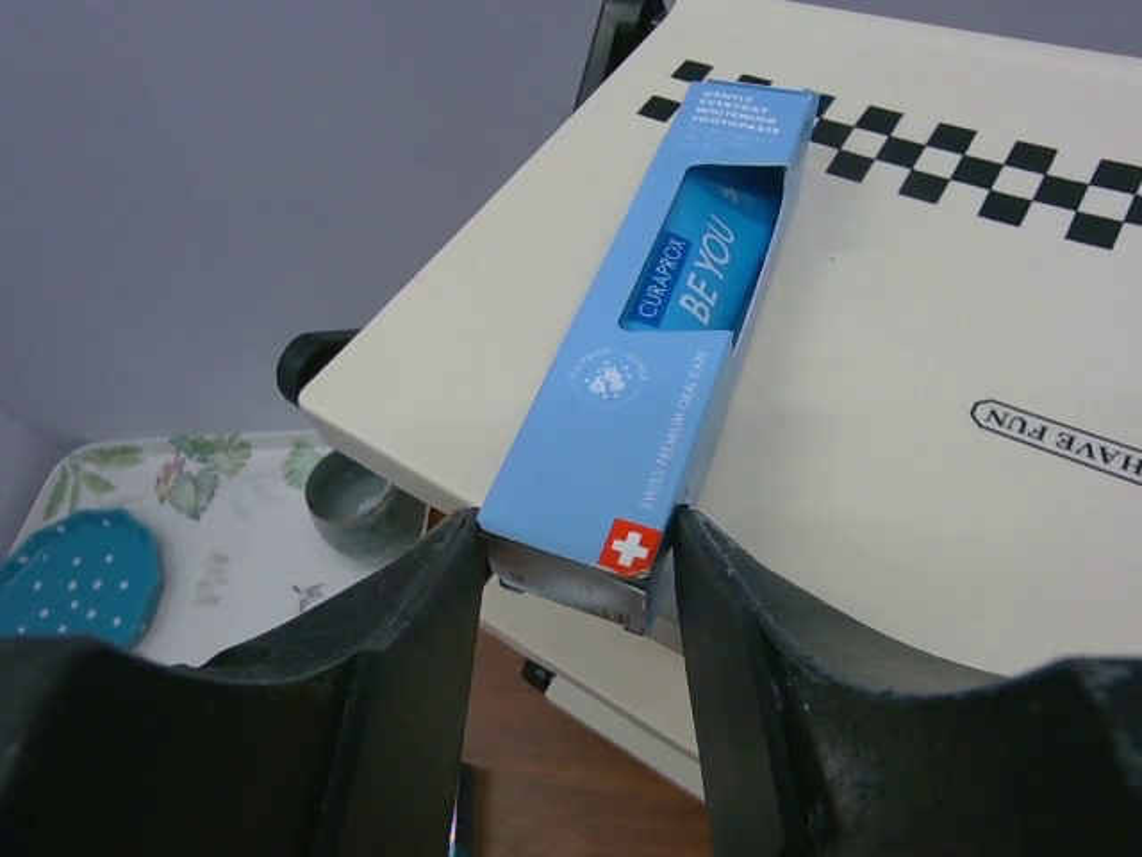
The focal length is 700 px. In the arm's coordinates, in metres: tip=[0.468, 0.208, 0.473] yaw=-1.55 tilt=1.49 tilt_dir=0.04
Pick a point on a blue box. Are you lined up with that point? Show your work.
Blue box: at (612, 447)
Where the gripper would land if lowered straight down: (578, 523)
Offset right in the image ≈ 0.008 m
Offset up in the image ≈ 0.013 m
Image right, in the arm's axes = (cos(yaw), sin(yaw)) = (cos(-1.55), sin(-1.55)) = (0.021, -1.000)
Image up, in the arm's axes = (-sin(yaw), cos(yaw)) = (1.000, 0.021)
Move = offset right × image right + offset up × image up = 0.008 × (0.021, -1.000) + 0.013 × (1.000, 0.021) = (0.013, -0.008) m
Goal = tip + move = (0.468, 0.208) + (0.013, -0.008) = (0.481, 0.200) m
Length of the move = √(0.013² + (-0.008)²) = 0.015 m
Lined up (within 0.02 m)? 0.015 < 0.02, so yes
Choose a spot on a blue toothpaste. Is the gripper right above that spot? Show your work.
Blue toothpaste: at (711, 245)
Where the gripper would land if lowered straight down: (578, 523)
Offset right in the image ≈ 0.036 m
Offset up in the image ≈ 0.080 m
Image right, in the arm's axes = (cos(yaw), sin(yaw)) = (cos(-1.55), sin(-1.55)) = (0.021, -1.000)
Image up, in the arm's axes = (-sin(yaw), cos(yaw)) = (1.000, 0.021)
Move = offset right × image right + offset up × image up = 0.036 × (0.021, -1.000) + 0.080 × (1.000, 0.021) = (0.081, -0.034) m
Goal = tip + move = (0.468, 0.208) + (0.081, -0.034) = (0.549, 0.174) m
Length of the move = √(0.081² + (-0.034)²) = 0.088 m
Lined up (within 0.02 m)? 0.088 ≥ 0.02, so no
